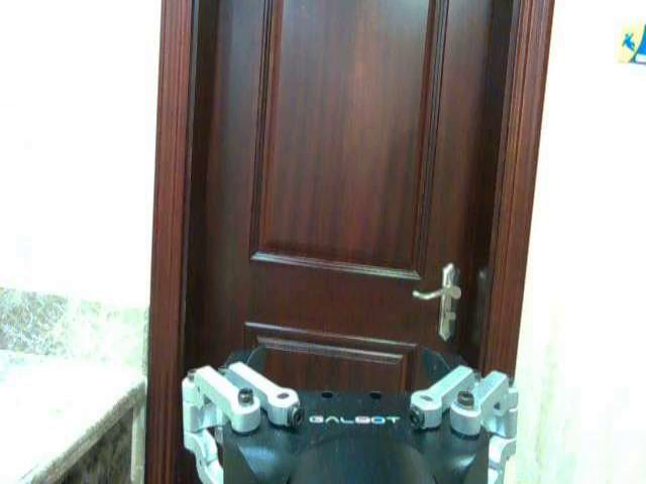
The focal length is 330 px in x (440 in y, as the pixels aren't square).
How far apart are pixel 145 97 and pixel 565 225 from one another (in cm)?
97.2

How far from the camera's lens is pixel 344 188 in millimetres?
827

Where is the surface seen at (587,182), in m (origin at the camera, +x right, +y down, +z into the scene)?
(0.585, -0.106, 0.730)

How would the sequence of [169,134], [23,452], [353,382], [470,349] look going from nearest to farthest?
[23,452] → [169,134] → [470,349] → [353,382]

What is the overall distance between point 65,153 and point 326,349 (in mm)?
699

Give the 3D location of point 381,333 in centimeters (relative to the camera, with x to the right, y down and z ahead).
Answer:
(13.7, 16.9, 83.9)

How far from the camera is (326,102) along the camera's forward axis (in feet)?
2.685

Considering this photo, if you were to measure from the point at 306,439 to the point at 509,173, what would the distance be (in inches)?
29.06

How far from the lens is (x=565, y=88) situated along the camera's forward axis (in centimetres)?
72.2

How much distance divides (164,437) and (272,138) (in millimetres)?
582

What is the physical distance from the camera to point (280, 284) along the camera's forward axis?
0.835 metres

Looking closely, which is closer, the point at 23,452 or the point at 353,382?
the point at 23,452

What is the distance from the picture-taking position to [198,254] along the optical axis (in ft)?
2.602

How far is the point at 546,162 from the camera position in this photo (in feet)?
2.392

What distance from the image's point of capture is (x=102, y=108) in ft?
2.414

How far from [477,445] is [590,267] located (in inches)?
32.28

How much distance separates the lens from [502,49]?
759 mm

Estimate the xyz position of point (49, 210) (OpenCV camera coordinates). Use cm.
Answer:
(-63.1, -5.9, 74.0)

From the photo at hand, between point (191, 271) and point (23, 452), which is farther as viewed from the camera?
point (191, 271)

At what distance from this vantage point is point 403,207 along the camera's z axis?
0.828 metres

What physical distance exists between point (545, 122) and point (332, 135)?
48.3cm

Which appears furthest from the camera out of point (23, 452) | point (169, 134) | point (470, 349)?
point (470, 349)

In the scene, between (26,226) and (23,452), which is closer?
(23,452)
